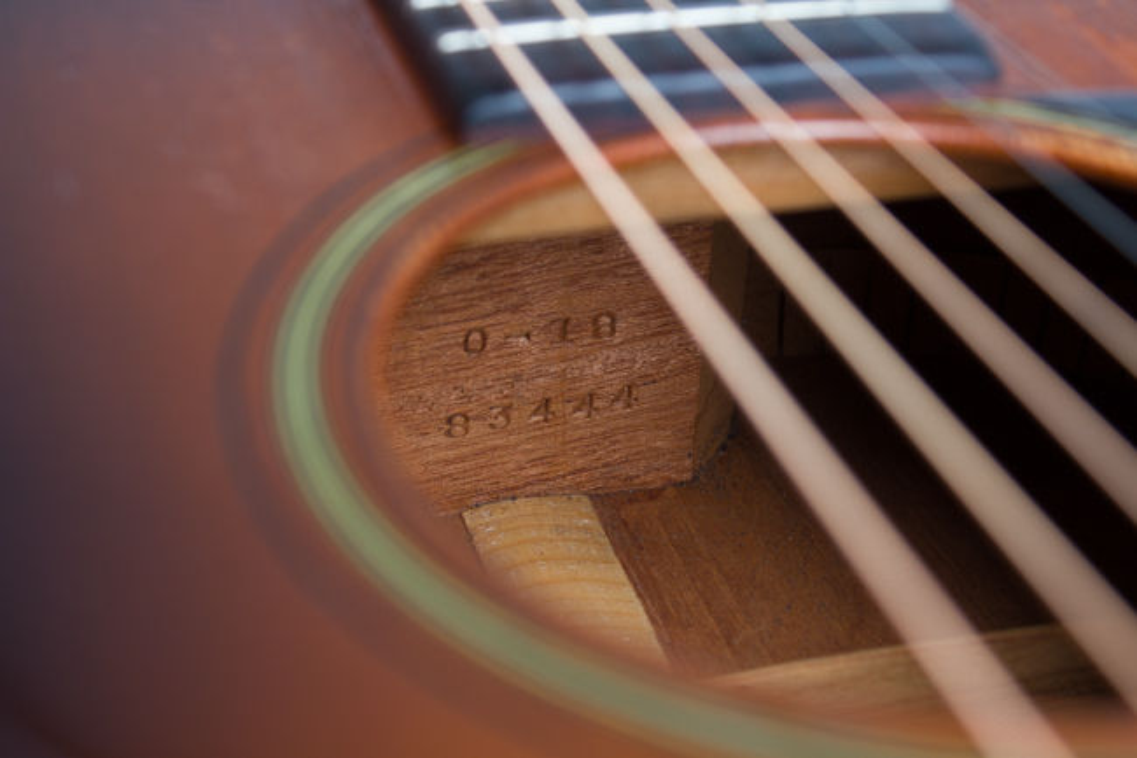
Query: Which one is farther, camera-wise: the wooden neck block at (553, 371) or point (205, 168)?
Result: wooden neck block at (553, 371)
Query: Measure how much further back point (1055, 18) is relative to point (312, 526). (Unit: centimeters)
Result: 6.3
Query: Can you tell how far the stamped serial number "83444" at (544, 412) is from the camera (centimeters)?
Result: 19.1
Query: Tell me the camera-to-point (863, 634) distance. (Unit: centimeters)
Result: 18.7
